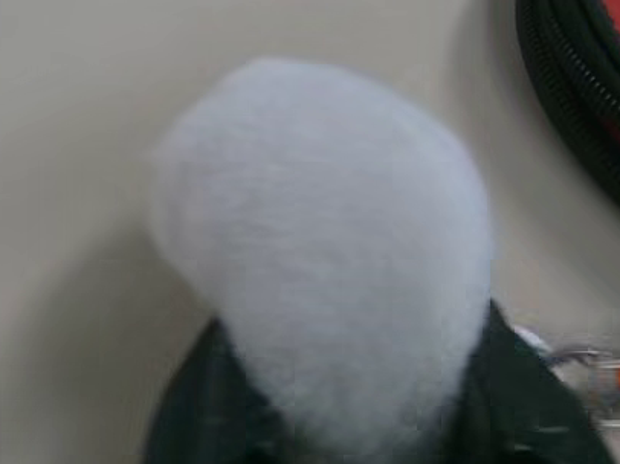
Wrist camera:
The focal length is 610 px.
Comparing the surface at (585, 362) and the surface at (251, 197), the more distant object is the surface at (585, 362).
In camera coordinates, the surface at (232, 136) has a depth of 75 millimetres.
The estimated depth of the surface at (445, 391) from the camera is 65 millimetres.
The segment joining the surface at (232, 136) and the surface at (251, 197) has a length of 9 millimetres.
